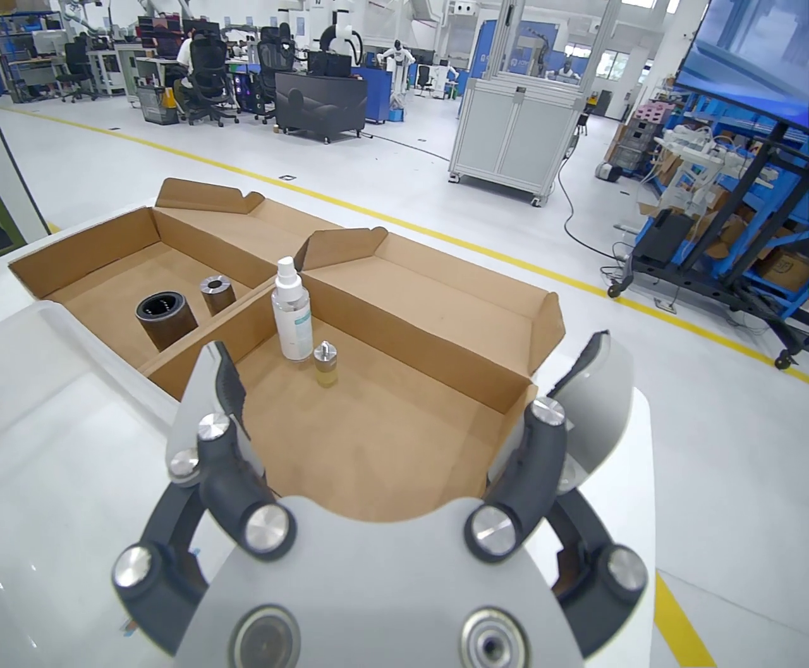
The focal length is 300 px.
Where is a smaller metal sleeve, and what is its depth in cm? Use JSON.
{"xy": [217, 293], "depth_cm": 38.8}
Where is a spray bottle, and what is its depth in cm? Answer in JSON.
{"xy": [290, 317], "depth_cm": 33.6}
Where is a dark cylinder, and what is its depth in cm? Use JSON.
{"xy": [162, 319], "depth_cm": 31.9}
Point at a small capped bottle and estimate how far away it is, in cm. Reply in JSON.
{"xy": [326, 367], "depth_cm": 34.3}
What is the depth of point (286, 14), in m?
3.33
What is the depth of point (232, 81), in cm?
372.8
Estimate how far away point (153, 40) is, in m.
3.08
